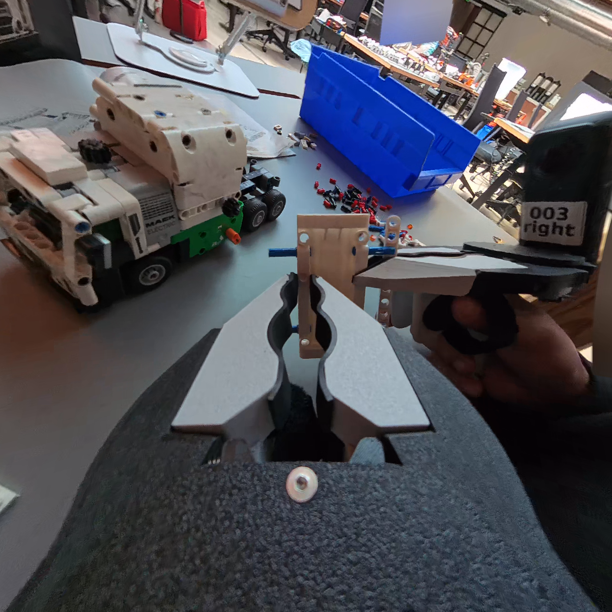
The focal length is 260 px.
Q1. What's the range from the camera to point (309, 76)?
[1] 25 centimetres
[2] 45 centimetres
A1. 2

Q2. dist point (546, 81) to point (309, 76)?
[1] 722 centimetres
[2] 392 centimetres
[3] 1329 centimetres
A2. 1

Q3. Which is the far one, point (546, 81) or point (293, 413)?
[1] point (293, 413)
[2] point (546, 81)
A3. 2

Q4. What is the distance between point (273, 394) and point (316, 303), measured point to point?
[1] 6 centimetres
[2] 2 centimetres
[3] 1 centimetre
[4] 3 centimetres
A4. 1

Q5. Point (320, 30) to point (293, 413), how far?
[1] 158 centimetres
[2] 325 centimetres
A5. 2

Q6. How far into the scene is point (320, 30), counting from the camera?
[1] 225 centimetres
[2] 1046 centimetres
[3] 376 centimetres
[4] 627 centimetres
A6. 1

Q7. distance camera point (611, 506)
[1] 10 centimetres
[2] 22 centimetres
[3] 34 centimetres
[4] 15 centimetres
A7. 4

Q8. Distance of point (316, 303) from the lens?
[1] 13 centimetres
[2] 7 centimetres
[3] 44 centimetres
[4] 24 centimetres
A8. 1

